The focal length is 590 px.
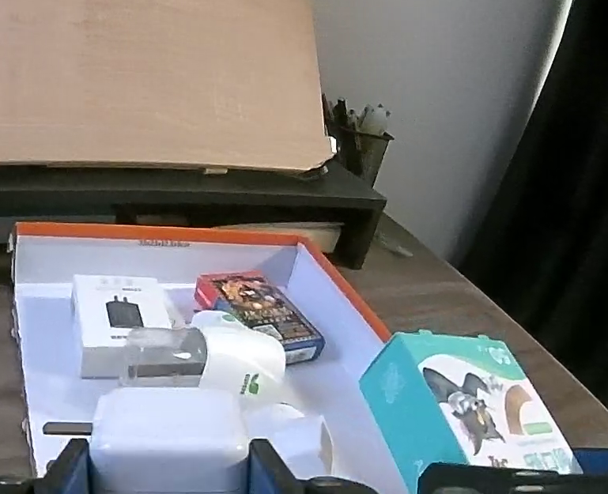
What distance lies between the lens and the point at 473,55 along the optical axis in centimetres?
84.0

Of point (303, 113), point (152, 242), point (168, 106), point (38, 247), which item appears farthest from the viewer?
point (303, 113)

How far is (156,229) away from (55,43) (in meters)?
0.166

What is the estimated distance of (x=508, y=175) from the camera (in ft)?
3.042

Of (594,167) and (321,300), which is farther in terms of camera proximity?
(594,167)

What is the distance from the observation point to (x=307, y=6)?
55.4 cm

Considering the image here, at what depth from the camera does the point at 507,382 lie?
0.737 feet

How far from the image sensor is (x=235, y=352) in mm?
314

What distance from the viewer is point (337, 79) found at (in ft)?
2.403

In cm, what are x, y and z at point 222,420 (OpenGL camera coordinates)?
(-1.9, -4.2, -14.0)

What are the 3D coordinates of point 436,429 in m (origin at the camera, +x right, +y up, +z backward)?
(0.046, -0.059, -0.188)

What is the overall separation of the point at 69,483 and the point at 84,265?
31.6cm

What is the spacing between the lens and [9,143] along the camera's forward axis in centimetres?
36.7

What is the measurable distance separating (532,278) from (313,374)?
24.86 inches

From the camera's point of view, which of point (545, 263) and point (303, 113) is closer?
point (303, 113)

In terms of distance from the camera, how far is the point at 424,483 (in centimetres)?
17.7

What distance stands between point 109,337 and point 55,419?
0.190 feet

